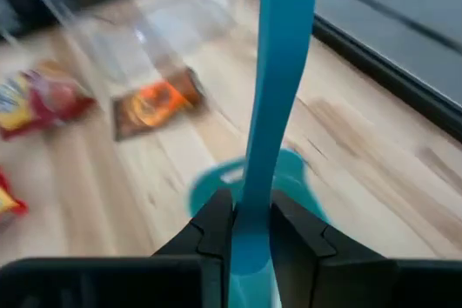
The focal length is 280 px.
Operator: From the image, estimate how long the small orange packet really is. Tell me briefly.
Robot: Around 0.119 meters, longest side.
